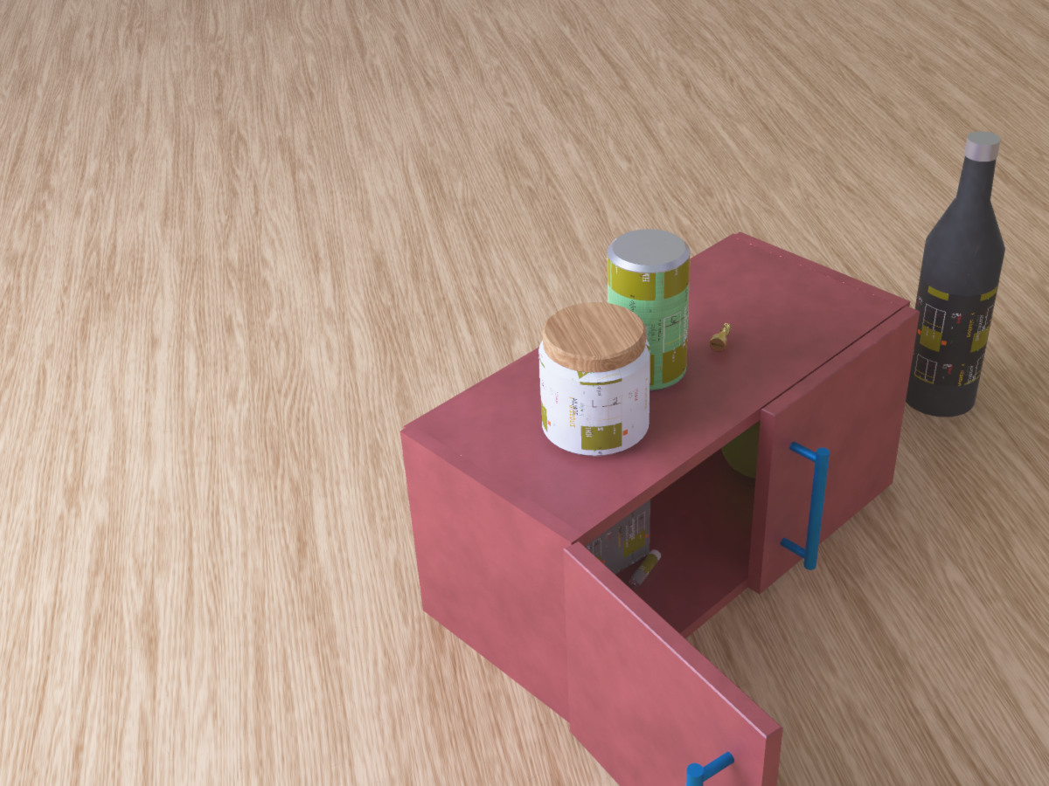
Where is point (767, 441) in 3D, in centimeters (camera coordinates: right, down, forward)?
(20.0, 4.0, 107.1)

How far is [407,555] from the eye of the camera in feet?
4.058

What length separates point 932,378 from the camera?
4.424ft

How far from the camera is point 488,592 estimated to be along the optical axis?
1.068 meters

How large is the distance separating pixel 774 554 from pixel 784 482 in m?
0.081

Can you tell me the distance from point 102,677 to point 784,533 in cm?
60.9

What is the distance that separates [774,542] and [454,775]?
345 millimetres

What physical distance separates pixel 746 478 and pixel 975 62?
116.3 cm

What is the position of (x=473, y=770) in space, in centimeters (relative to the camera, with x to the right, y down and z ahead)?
(-4.1, 30.0, 103.2)

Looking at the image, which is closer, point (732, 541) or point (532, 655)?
point (532, 655)

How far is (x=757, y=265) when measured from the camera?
1.240 metres

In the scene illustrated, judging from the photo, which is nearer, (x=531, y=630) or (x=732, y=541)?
(x=531, y=630)

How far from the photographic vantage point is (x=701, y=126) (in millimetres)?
1973

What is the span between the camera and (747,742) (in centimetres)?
81.4

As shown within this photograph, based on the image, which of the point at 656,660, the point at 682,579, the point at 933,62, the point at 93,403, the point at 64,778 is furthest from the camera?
the point at 933,62

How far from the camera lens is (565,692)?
1.048 m

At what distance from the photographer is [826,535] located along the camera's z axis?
1.222 meters
